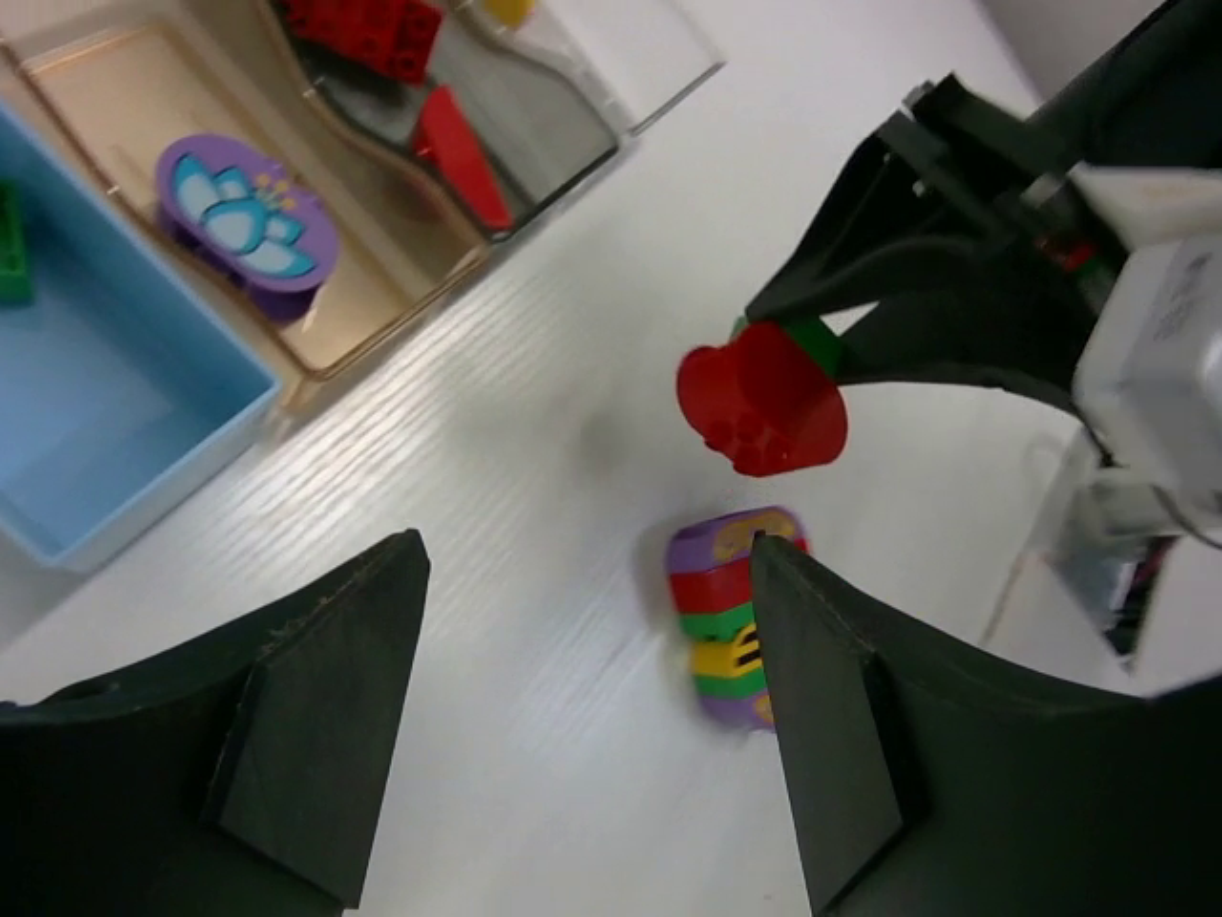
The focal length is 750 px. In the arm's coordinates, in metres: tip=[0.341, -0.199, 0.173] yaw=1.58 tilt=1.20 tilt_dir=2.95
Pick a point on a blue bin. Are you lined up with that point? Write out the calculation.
Blue bin: at (134, 396)
Spot straight below the gripper: (402, 612)
Gap right in the image: about -0.098 m
Gap up in the image: about 0.069 m
Image right, in the arm's axes = (cos(yaw), sin(yaw)) = (cos(1.58), sin(1.58)) = (-0.009, 1.000)
Image up, in the arm's axes = (-sin(yaw), cos(yaw)) = (-1.000, -0.009)
Move = gap right * image right + gap up * image up = -0.098 * (-0.009, 1.000) + 0.069 * (-1.000, -0.009) = (-0.068, -0.099) m
Goal = tip + move = (0.341, -0.199) + (-0.068, -0.099) = (0.273, -0.298) m
Distance to move = sqrt((-0.068)^2 + (-0.099)^2) = 0.120 m
Lined up (within 0.02 m)? 0.120 >= 0.02, so no
